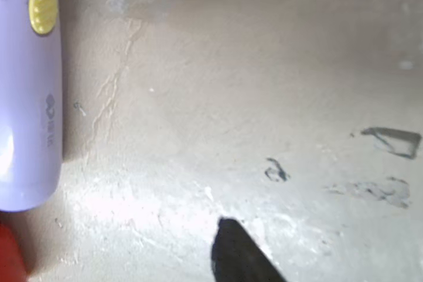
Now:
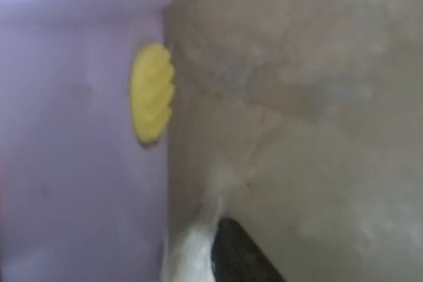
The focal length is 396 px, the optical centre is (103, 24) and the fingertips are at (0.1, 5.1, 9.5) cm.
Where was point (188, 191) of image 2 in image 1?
[99, 77]
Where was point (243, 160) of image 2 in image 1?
[125, 53]
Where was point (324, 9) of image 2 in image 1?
out of view
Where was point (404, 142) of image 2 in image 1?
[200, 27]
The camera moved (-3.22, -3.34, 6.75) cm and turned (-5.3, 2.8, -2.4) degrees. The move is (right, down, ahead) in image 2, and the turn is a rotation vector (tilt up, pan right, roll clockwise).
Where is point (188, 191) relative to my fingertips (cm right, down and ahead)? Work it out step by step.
Same point in image 1: (99, 77)
Lens distortion: small
Without the rotation = (99, 77) rotated by (5.3, -2.8, 2.4) degrees = (78, 40)
Disparity in y = 40 - 191 = -151 px
Pixels from centre = 40 - 24 = 16 px
Depth = (focal length * move down - pixels from centre * move ahead) / disparity = (396 * (-3.34) - 16 * 6.75) / (-151) = (-1322.64 - 108) / (-151) = -1430.64 / (-151) = 9.5 cm
Right of the camera ≈ 2.0 cm
Down from the camera ≈ 3.7 cm
From the fingertips = (right, down, depth) - fingertips = (2.0, 3.7, 9.5) - (0.1, 5.1, 9.5) = (1.9, -1.4, 0.0) cm
Would the fingertips close on that exact spot? maybe
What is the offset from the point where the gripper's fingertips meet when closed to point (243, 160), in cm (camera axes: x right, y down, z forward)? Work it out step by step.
Same point in image 1: (125, 53)
Lens distortion: small
Without the rotation = (125, 53) rotated by (5.3, -2.8, 2.4) degrees = (105, 17)
Disparity in y = 17 - 160 = -143 px
Pixels from centre = 17 - 24 = -7 px
Depth = (focal length * move down - pixels from centre * move ahead) / disparity = (396 * (-3.34) - (-7) * 6.75) / (-143) = (-1322.64 - (-47.25)) / (-143) = -1275.39 / (-143) = 8.9 cm
Right of the camera ≈ 3.1 cm
Down from the camera ≈ 2.9 cm
From the fingertips = (right, down, depth) - fingertips = (3.1, 2.9, 8.9) - (0.1, 5.1, 9.5) = (3.0, -2.2, -0.6) cm
Would the fingertips close on that exact spot? no
